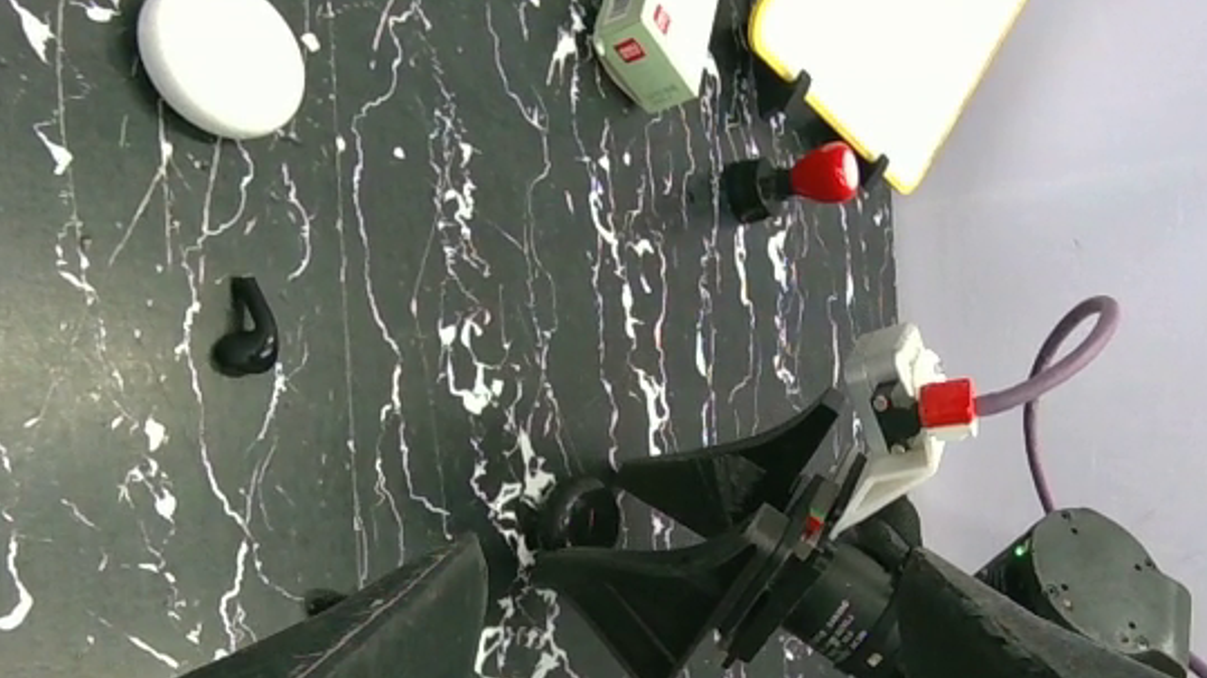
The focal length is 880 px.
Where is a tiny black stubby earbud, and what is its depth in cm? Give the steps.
Pixel: (247, 352)
Endpoints: (245, 278), (245, 374)
Span in the image = 374 − 278 = 96 px
Physical span ≈ 3.2 cm
Distance = focal length × physical span ÷ span in the image = 880 × 3.2 ÷ 96 = 29.3 cm
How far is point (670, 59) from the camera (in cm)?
44.5
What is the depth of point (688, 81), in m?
0.46
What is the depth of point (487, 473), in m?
0.38
